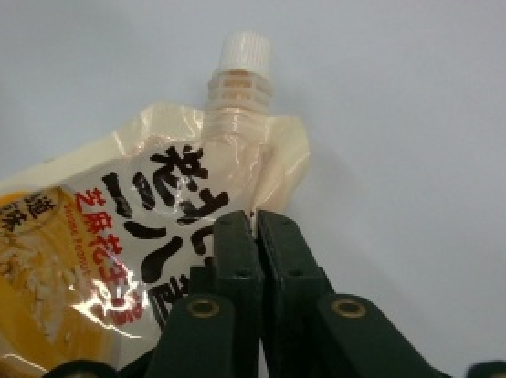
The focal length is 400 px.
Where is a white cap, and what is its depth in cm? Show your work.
Location: (243, 50)
Opposite edges: (222, 50), (269, 56)
Span in pixels = sqrt((269 - 222)^2 + (56 - 50)^2) = 47 px
Real span ≈ 1.5 cm
Distance = focal length * real span / span in pixels = 400 * 1.5 / 47 = 12.8 cm
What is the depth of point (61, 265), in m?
0.11
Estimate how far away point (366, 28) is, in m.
0.17
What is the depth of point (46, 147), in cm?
15.0
